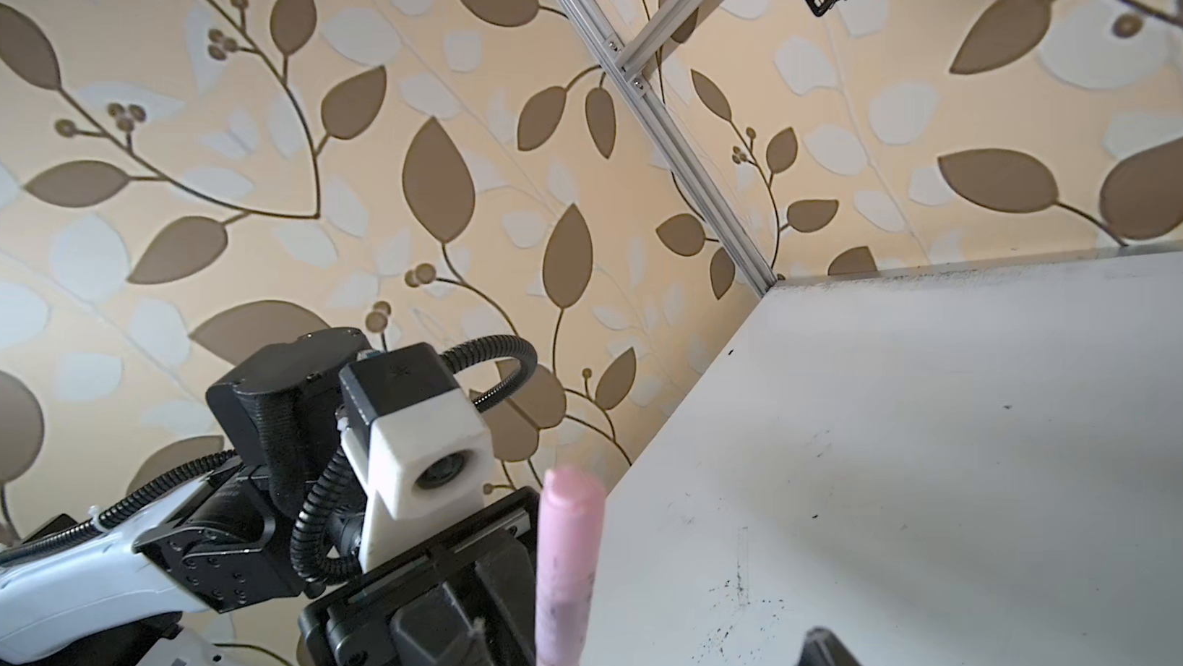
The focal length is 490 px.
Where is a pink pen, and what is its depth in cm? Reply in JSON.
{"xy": [567, 598], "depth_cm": 10.6}
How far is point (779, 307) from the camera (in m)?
0.806
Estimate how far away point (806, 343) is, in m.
0.691
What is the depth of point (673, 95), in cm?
75.4
